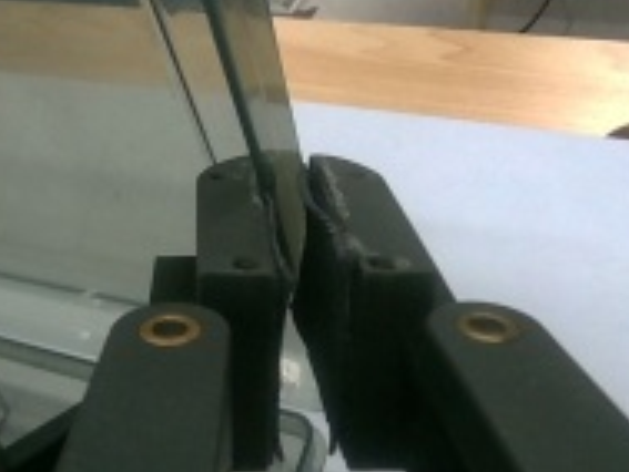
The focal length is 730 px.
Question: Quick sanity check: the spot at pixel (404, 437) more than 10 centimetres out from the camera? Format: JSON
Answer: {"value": false}

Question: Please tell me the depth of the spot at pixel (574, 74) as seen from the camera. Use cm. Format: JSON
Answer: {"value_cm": 34.1}

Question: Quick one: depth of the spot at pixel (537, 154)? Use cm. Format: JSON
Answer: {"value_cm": 27.4}

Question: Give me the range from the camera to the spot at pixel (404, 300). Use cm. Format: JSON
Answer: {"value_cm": 8.1}

